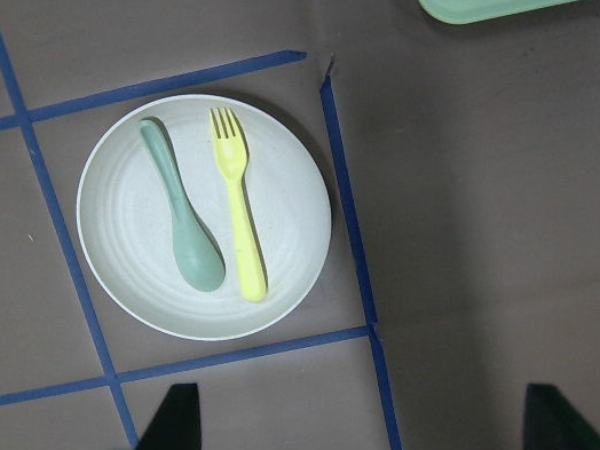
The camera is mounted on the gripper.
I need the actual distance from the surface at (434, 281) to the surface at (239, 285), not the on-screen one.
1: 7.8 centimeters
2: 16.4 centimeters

2

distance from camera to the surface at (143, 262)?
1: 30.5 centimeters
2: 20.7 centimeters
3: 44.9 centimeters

3

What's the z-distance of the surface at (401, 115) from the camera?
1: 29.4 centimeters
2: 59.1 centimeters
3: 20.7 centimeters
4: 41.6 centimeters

4

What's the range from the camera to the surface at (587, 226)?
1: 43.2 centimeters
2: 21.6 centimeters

1

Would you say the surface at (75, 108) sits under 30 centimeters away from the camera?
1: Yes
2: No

2

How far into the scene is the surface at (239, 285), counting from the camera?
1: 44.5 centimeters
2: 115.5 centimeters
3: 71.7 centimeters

1

